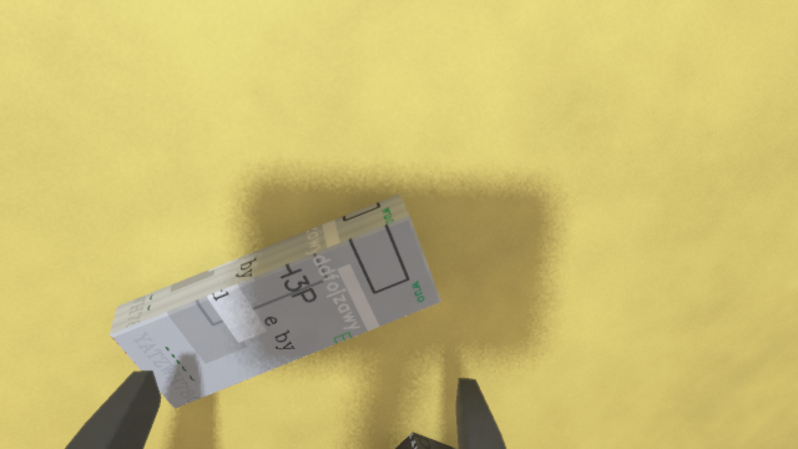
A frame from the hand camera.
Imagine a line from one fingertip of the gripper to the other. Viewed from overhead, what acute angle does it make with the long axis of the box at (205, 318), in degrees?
About 19°.
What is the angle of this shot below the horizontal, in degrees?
About 55°.
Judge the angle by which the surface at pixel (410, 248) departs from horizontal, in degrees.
About 1°.
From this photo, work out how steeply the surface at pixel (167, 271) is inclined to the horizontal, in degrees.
About 0°.
